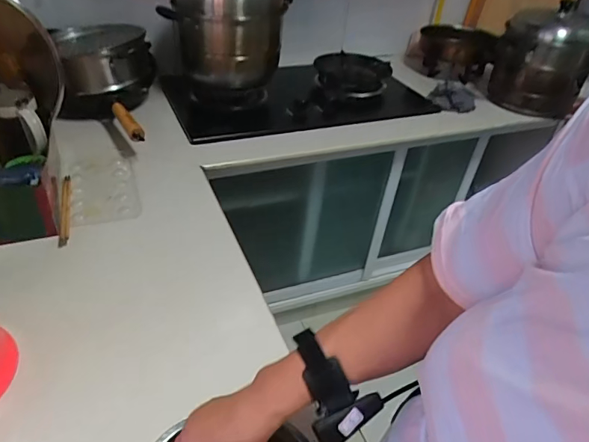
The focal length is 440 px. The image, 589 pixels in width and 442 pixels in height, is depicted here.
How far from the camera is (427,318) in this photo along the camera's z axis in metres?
0.393

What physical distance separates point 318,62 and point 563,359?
132.5 centimetres

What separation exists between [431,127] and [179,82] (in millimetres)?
692

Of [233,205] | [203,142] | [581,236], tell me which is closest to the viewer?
[581,236]

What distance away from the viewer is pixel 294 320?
1.523 metres

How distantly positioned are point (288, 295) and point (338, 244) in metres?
0.232

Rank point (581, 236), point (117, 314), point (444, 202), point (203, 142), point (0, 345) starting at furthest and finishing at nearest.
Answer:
point (444, 202), point (203, 142), point (117, 314), point (0, 345), point (581, 236)

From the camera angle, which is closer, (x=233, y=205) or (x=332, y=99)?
(x=233, y=205)

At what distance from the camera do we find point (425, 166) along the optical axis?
4.819 ft

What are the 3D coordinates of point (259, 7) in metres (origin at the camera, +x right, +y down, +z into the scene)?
(-0.080, -0.487, 1.025)

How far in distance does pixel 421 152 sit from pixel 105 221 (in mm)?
978

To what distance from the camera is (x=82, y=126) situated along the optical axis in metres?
1.039

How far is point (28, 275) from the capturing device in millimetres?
655

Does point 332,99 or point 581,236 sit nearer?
point 581,236

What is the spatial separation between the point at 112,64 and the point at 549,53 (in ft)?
3.746

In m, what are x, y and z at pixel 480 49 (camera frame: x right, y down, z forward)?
(0.588, -0.542, 1.455)

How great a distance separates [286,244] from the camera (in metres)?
1.342

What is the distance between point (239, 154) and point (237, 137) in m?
0.052

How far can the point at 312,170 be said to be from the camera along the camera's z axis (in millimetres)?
1195

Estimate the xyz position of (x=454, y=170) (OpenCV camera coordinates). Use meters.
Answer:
(0.534, -0.167, 1.522)

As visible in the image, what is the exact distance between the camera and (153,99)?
1.132 metres

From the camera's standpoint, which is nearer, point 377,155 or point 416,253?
point 377,155

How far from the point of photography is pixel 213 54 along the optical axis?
1045 mm
